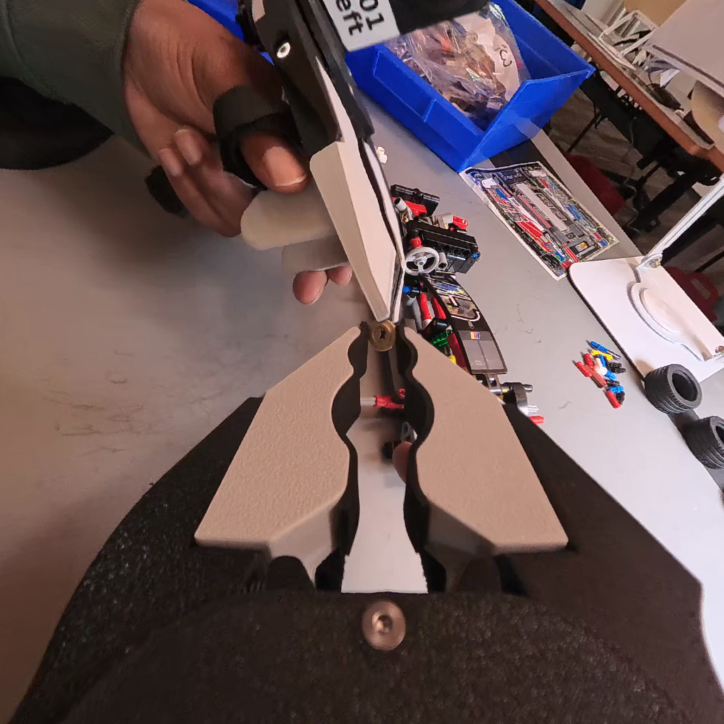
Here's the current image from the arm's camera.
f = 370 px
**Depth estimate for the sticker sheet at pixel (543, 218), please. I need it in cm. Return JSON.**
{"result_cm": 43.6}

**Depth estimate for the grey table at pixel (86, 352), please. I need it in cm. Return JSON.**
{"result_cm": 18.6}

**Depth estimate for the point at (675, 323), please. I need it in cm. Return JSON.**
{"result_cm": 39.8}

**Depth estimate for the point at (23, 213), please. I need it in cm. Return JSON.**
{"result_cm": 21.1}

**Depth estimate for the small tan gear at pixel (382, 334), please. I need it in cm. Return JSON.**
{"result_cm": 14.7}

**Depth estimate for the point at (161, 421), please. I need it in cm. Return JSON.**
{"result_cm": 18.1}

